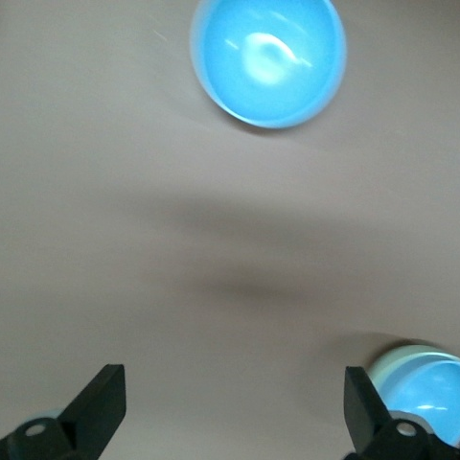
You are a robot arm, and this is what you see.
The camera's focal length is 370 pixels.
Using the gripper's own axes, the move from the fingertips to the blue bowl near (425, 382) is 21.7cm to the right, 14.9cm down and 28.4cm forward.
